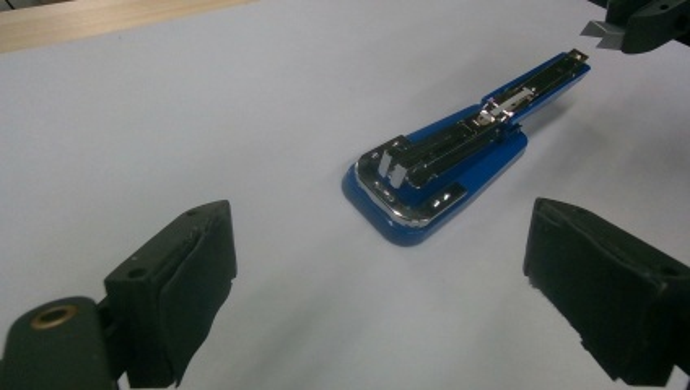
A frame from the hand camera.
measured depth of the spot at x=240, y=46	27.3 cm
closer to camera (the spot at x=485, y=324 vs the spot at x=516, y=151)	the spot at x=485, y=324
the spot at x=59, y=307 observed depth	6.2 cm
